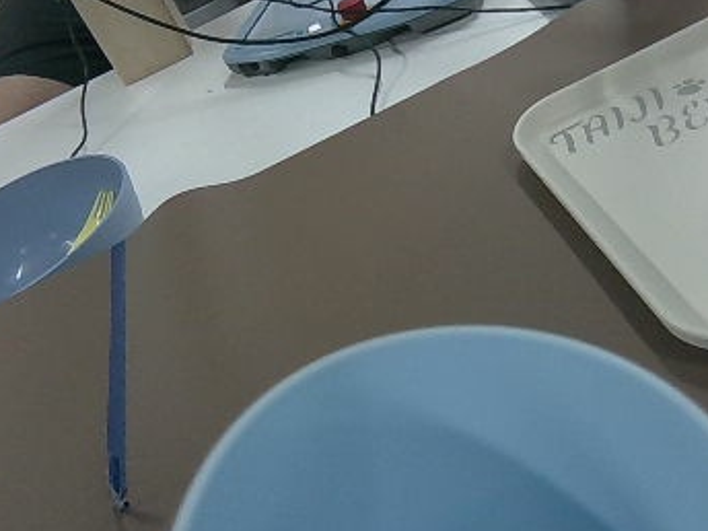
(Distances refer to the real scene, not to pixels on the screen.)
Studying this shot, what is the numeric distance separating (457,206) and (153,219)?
0.720ft

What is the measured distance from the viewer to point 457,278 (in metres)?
0.446

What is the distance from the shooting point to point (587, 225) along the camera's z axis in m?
0.414

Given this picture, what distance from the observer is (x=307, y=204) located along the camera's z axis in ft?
1.820

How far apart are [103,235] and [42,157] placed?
1.565ft

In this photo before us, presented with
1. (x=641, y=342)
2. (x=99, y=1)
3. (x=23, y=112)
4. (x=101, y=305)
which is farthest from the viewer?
(x=23, y=112)

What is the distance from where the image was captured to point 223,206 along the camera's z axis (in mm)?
593

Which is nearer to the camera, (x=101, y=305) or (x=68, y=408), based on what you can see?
(x=68, y=408)

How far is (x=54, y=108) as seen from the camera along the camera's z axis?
121.4 centimetres

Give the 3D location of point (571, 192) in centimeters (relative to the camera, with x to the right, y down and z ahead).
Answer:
(10.1, -3.4, 44.2)

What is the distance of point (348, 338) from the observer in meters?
0.446

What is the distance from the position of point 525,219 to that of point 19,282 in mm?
475

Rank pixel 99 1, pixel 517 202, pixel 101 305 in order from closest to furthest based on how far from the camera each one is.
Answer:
pixel 517 202
pixel 101 305
pixel 99 1

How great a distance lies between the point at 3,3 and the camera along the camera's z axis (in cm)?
140.7

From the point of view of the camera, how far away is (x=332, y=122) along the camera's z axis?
2.842 feet

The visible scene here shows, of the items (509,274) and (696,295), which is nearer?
(696,295)

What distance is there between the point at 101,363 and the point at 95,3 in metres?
0.714

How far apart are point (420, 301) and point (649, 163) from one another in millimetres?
128

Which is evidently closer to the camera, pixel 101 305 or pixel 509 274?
pixel 509 274

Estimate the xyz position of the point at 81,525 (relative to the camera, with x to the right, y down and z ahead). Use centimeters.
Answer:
(-11.7, 11.2, 42.7)

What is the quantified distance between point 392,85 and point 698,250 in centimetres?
52.0

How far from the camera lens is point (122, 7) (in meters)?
1.041

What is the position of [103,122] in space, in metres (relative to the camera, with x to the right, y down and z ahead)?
(-0.286, -0.164, 1.107)
